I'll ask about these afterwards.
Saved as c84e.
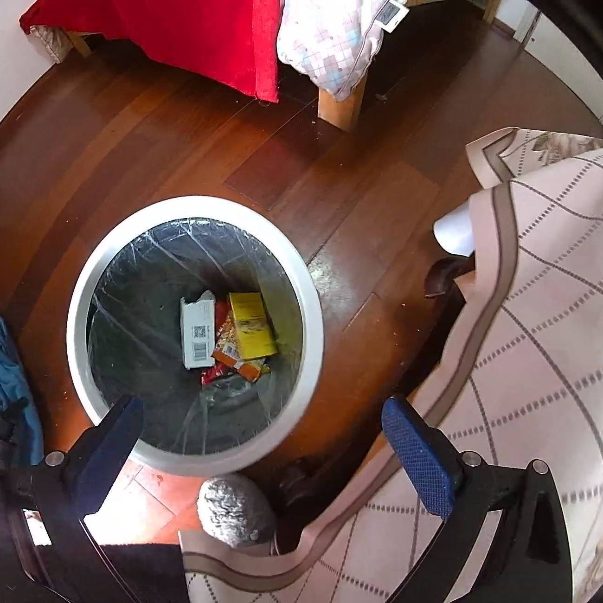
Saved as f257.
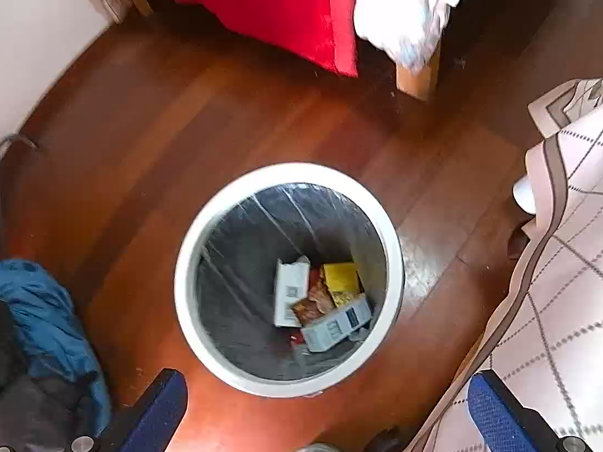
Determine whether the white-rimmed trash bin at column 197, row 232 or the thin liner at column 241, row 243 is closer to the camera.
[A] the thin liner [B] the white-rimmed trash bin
[B]
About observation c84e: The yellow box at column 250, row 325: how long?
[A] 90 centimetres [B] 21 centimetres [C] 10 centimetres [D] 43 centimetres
[C]
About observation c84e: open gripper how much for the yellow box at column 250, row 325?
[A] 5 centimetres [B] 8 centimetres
[A]
